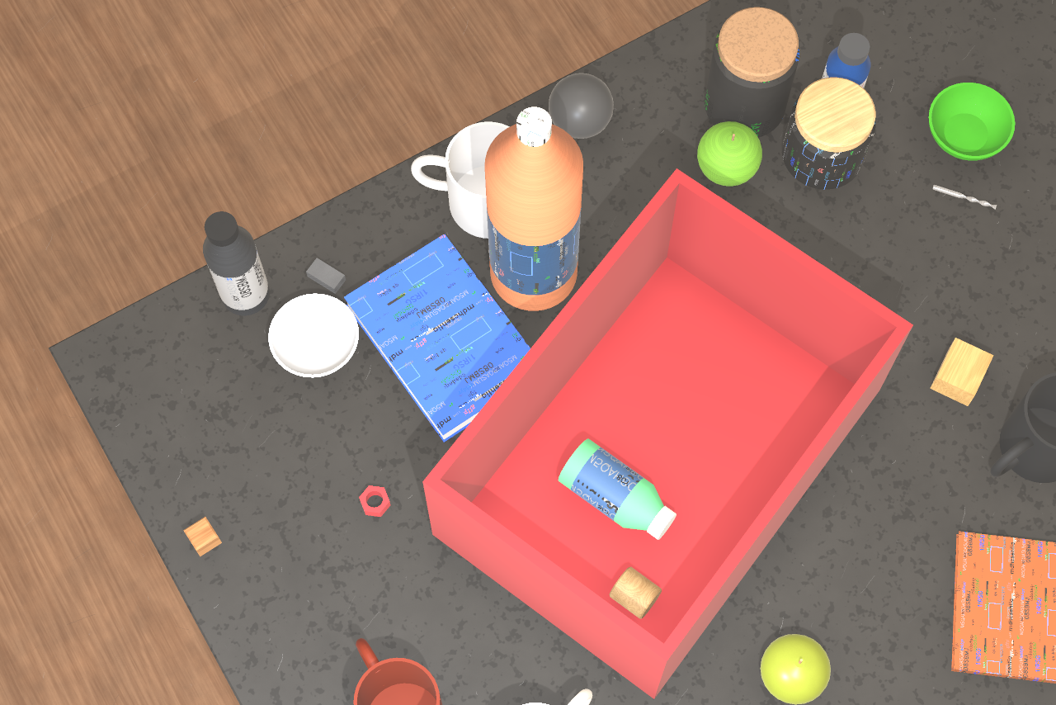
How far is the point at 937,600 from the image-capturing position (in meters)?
1.721

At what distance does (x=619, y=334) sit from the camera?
181.6 cm

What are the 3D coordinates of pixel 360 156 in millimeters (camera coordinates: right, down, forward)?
(-251, -294, 2744)

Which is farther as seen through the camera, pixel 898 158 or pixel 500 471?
pixel 898 158

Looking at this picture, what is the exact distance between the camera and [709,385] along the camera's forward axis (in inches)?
70.73

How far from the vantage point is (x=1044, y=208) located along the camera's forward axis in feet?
6.132

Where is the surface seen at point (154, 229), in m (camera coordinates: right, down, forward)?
(-0.551, -0.181, 2.701)

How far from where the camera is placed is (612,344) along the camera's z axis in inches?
71.36

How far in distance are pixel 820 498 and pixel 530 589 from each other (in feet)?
1.006

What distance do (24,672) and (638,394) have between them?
3.620 feet

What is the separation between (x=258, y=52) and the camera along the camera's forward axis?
9.217 ft

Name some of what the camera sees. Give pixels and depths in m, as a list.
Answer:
- nut (370, 493): 1.750 m
- jar (752, 69): 1.779 m

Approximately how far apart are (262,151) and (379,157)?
176mm

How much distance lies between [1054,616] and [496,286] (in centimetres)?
62.0

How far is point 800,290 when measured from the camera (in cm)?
170.8

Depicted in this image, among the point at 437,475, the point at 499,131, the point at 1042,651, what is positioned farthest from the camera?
the point at 499,131

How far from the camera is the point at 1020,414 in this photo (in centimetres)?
170.0

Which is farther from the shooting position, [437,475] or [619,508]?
[619,508]
